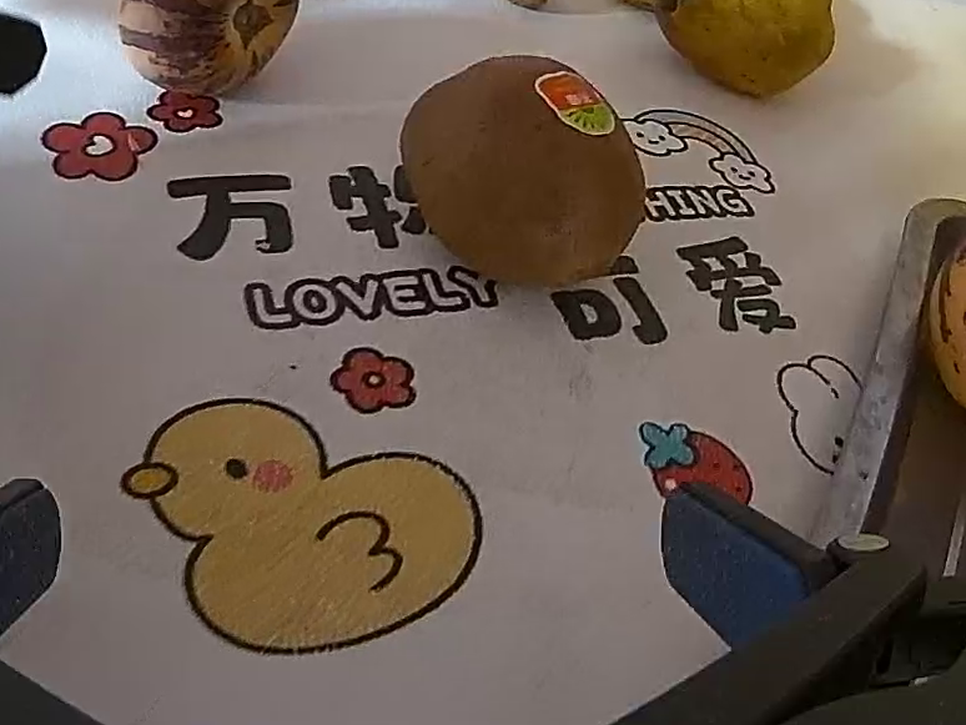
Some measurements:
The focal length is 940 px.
**The dull metal tray seen at (962, 493) is how far from the camera?**
The depth of the dull metal tray seen at (962, 493) is 8.2 in.

**gripper aperture needed for the kiwi seen at (519, 161)?**
The real width of the kiwi seen at (519, 161) is roughly 2.1 in.

**Depth to the kiwi seen at (519, 161), please.**
Seen from the camera, the kiwi seen at (519, 161) lies at a depth of 8.5 in.

